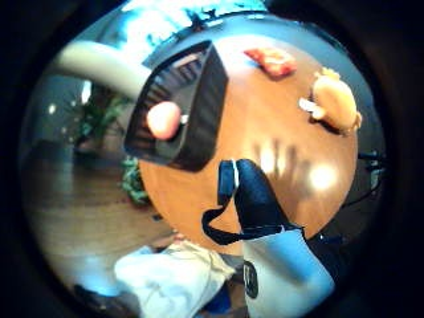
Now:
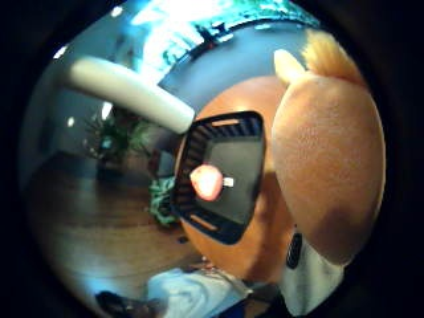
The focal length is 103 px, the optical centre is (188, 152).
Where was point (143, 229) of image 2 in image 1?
[117, 207]
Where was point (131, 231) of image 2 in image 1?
[104, 209]
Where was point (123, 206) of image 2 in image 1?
[98, 185]
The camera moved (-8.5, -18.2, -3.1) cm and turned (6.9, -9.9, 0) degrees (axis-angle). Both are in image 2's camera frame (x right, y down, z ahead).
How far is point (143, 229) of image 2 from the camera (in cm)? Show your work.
In image 1: (117, 207)
Lens distortion: too large to triangulate
Depth by eye: about 85.7 cm
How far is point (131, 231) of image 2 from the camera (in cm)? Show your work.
In image 1: (104, 209)
Lens distortion: too large to triangulate
Depth by eye: about 77.9 cm
